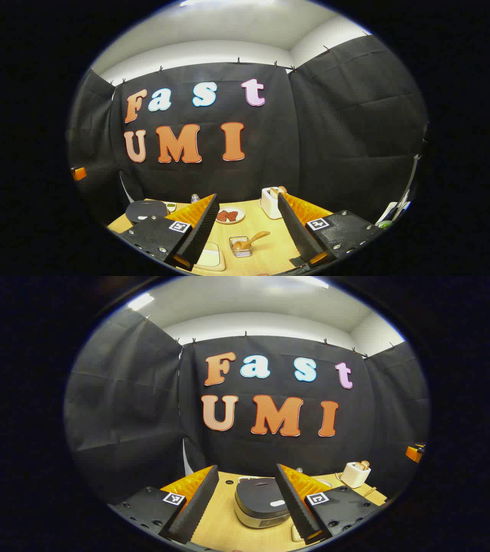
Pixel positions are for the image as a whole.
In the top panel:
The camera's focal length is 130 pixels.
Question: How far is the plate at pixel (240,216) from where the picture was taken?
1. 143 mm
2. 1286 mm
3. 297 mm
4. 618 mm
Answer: 4. 618 mm

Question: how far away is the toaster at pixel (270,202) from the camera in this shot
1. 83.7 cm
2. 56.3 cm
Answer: 2. 56.3 cm

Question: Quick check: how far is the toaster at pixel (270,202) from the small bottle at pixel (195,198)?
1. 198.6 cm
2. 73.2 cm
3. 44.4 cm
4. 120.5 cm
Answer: 3. 44.4 cm

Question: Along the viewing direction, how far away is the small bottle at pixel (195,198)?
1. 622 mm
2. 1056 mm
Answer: 1. 622 mm

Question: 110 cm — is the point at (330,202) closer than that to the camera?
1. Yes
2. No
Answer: 1. Yes

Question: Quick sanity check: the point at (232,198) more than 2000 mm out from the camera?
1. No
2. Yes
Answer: 1. No

